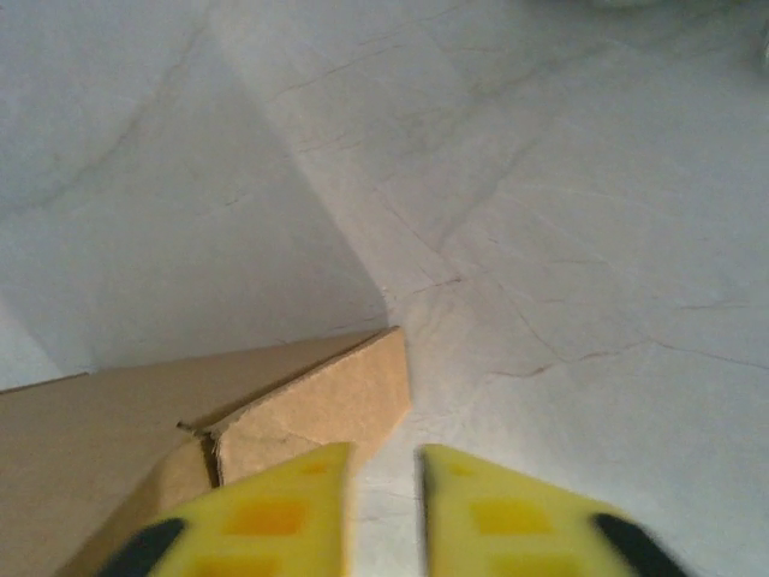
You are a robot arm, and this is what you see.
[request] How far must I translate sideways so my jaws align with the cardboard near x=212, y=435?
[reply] left 1.4 inches
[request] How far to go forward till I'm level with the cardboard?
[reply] 0.2 inches
